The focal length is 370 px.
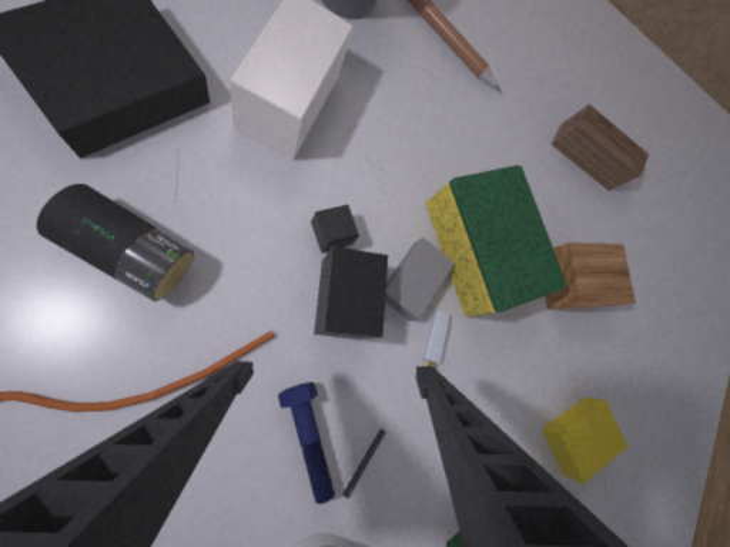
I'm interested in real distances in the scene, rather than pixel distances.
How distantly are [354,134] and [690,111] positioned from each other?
0.38 meters

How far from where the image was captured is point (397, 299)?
0.23 metres

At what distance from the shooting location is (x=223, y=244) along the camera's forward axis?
0.22m

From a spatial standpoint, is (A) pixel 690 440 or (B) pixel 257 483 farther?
(A) pixel 690 440

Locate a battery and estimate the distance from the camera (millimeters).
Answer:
[114, 241], 175 millimeters

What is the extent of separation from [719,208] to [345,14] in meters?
0.40

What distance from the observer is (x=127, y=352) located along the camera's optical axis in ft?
0.64

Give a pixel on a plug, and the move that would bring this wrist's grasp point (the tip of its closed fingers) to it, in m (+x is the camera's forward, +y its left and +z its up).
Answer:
(435, 338), offset (0.099, -0.058, -0.005)

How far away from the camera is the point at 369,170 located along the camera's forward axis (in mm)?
261

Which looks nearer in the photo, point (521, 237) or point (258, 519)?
point (258, 519)

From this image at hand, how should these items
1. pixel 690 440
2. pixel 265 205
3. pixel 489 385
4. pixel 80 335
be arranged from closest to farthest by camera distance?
pixel 80 335 < pixel 265 205 < pixel 489 385 < pixel 690 440

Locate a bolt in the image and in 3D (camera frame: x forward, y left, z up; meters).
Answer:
(310, 438), at (0.200, 0.030, -0.089)

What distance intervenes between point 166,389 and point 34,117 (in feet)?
0.55

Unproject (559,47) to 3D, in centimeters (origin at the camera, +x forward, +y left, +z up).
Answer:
(34.6, -18.3, 21.3)

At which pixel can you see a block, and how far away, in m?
(417, 279), 0.237 m

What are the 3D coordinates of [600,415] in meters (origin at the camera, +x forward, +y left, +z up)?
(0.254, -0.163, -0.098)

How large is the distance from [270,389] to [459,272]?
0.464 ft

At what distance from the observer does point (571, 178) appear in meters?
0.32

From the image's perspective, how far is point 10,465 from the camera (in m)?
0.17

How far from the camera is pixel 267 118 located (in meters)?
0.21

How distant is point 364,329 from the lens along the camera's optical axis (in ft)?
0.65
